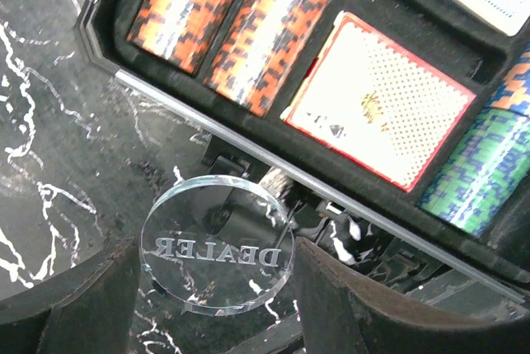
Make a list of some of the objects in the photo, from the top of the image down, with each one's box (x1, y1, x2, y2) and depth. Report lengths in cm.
orange poker chip: [127, 0, 232, 73], 17.2 cm
red playing card deck: [282, 12, 475, 191], 20.0 cm

